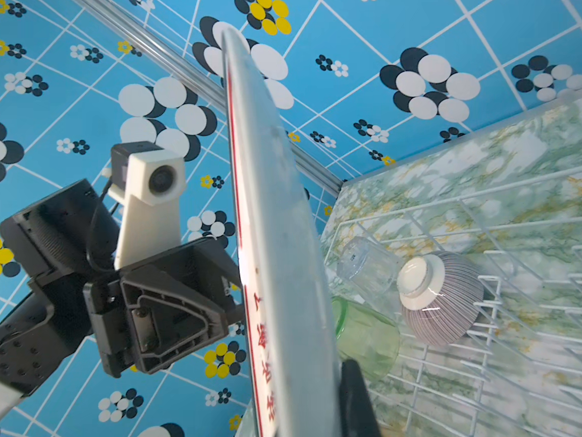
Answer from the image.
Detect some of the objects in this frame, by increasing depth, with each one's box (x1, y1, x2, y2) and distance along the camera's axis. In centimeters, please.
striped bowl: [397, 251, 483, 346]; 38.5 cm
clear glass cup: [331, 297, 400, 381]; 43.6 cm
clear glass cup: [336, 237, 403, 320]; 47.2 cm

